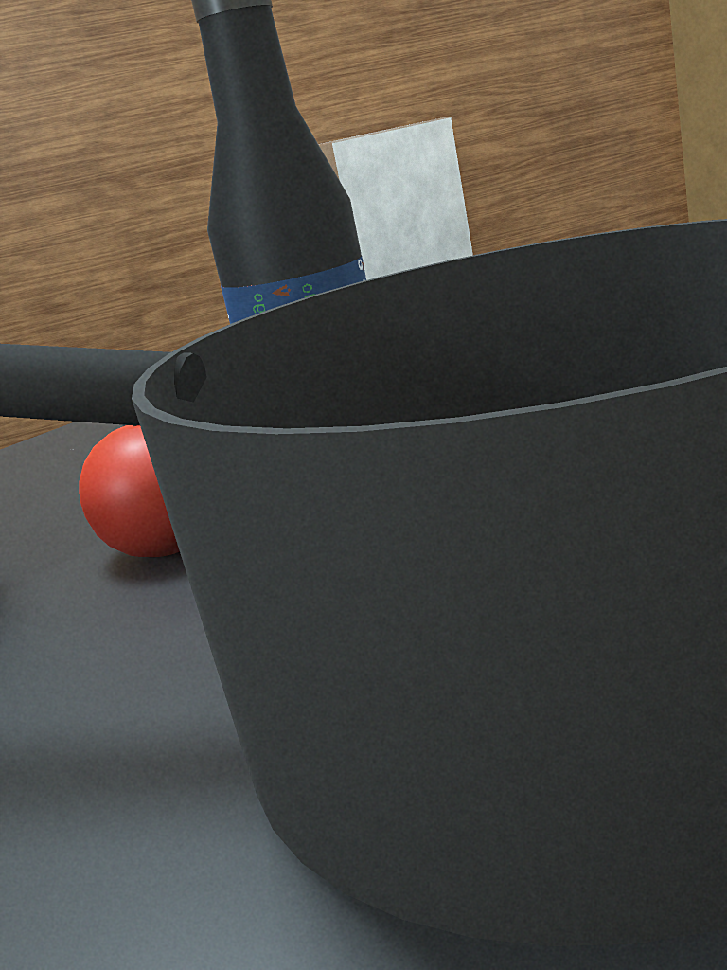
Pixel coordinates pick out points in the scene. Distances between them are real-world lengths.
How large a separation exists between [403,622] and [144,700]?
17.8 cm

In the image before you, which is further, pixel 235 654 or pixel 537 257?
pixel 537 257

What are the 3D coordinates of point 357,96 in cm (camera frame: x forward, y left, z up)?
(277.4, 1.7, 107.9)

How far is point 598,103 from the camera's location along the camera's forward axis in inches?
117.63

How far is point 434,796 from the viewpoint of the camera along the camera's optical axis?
20.0 cm

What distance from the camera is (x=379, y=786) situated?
20.7 centimetres

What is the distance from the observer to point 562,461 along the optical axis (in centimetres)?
16.5

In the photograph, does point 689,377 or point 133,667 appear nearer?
point 689,377

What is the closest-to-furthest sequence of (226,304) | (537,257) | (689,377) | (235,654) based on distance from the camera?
(689,377)
(235,654)
(537,257)
(226,304)

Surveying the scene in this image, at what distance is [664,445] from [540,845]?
0.085m

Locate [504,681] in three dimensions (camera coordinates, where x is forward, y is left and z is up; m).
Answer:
(0.183, -0.026, -0.036)

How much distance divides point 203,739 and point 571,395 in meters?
0.173

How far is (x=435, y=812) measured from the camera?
0.201 m

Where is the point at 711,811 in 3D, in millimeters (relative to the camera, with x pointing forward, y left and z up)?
(191, -66, -62)

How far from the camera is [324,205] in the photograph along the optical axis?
0.388 m

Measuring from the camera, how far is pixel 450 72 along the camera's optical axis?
2.832 metres

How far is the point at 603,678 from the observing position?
180 mm

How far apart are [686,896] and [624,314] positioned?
0.662 feet

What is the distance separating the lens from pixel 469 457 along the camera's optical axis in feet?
0.549

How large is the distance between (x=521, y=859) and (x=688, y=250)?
0.207 metres

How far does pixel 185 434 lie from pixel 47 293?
2645mm

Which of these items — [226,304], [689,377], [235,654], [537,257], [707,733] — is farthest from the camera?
[226,304]
